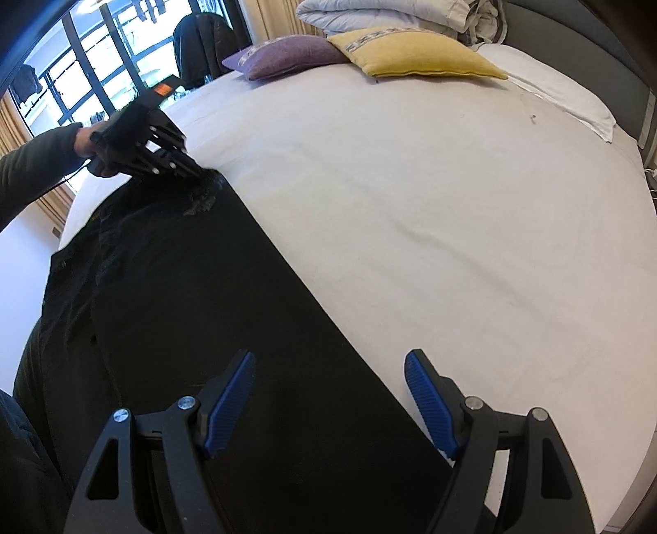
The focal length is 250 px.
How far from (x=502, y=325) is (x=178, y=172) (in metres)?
0.417

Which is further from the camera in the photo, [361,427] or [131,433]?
[361,427]

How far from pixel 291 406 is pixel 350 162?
290mm

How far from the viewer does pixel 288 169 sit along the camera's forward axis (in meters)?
0.316

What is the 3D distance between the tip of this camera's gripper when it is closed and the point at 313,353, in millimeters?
35

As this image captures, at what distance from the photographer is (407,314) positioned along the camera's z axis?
19.4 centimetres

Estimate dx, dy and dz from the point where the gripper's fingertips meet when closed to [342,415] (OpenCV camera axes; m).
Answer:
(0.010, 0.042, 0.009)

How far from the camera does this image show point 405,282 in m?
0.208

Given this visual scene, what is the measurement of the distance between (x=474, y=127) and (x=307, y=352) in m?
0.453

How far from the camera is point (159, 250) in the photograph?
9.57 inches

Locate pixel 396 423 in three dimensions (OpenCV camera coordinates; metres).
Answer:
(0.042, 0.082, 0.130)

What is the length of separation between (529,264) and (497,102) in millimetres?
529

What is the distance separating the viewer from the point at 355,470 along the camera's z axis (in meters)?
0.117

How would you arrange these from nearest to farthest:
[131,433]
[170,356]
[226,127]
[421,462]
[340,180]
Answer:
[131,433]
[421,462]
[170,356]
[340,180]
[226,127]

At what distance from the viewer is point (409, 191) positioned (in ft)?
0.852

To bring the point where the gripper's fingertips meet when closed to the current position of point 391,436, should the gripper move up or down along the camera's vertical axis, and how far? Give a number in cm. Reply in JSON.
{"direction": "down", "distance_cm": 5.3}

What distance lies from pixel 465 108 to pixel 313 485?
24.38 inches

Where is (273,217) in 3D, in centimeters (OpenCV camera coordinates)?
(-5.7, -7.5, 27.0)

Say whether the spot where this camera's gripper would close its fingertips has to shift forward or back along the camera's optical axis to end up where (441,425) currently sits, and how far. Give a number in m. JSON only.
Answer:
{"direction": "back", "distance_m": 0.059}

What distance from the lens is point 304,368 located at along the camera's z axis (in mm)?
158

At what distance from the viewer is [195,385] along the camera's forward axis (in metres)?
0.161

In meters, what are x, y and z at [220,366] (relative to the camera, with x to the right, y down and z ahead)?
(-0.076, 0.059, 0.167)

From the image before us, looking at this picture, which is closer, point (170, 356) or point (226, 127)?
point (170, 356)

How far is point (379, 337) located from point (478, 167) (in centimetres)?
26.8

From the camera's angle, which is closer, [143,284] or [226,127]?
[143,284]

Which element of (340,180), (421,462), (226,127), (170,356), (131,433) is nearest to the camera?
(131,433)

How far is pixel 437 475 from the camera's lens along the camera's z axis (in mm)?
106
